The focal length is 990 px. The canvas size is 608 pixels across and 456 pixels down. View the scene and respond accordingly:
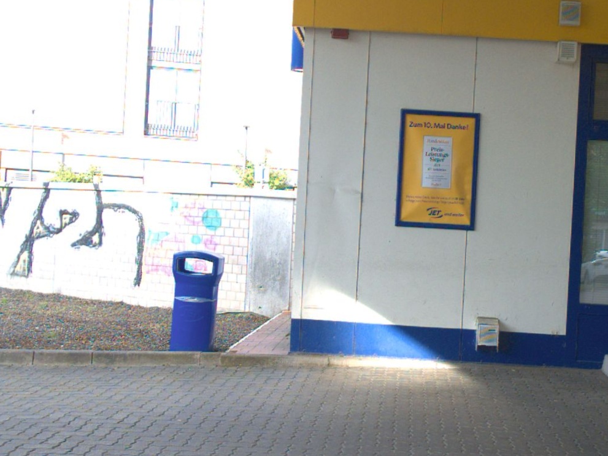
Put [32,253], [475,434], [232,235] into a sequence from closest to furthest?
[475,434]
[232,235]
[32,253]

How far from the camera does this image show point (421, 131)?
9.18 metres

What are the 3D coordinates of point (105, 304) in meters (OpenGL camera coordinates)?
(-3.07, -1.14, -15.80)

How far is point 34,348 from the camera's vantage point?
9853 millimetres

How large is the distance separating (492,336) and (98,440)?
3.92 m

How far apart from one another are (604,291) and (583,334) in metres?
0.43

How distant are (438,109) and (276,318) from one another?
5424 mm

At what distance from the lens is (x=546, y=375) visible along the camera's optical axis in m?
8.68

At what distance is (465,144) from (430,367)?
1.99 meters

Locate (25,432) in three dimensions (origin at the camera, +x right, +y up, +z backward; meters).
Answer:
(-1.86, -1.31, -6.83)

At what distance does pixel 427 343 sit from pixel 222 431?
303 cm

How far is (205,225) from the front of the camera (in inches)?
585

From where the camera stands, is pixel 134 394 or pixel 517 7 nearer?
pixel 134 394

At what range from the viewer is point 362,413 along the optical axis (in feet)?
23.6

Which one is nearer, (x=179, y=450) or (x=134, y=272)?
(x=179, y=450)

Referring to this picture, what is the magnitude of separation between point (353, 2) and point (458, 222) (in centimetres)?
216

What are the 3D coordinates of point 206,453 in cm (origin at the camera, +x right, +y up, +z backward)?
(-60, -133, -620)

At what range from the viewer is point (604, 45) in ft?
29.7

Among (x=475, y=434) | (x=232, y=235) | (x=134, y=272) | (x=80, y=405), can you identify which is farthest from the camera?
(x=134, y=272)

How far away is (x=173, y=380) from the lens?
868 centimetres

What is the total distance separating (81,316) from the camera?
13015mm

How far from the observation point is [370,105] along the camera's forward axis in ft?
30.3

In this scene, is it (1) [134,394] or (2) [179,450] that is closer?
(2) [179,450]
